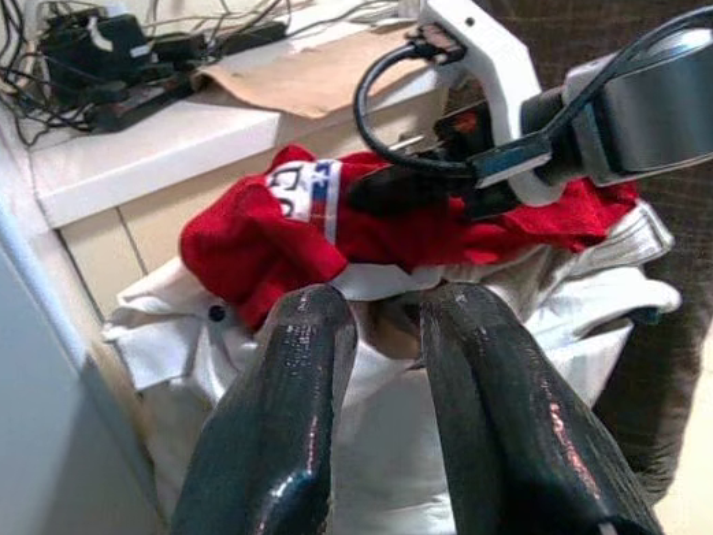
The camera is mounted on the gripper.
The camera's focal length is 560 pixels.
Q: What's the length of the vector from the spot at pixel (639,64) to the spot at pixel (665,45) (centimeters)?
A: 1.2 cm
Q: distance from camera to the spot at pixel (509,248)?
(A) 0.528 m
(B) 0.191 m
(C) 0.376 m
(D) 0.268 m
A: C
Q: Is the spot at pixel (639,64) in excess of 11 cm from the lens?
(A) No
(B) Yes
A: B
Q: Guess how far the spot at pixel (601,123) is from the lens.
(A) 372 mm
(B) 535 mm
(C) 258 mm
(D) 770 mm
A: C
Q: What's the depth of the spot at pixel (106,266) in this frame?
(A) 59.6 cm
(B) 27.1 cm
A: A
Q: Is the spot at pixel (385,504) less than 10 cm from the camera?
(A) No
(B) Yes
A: A
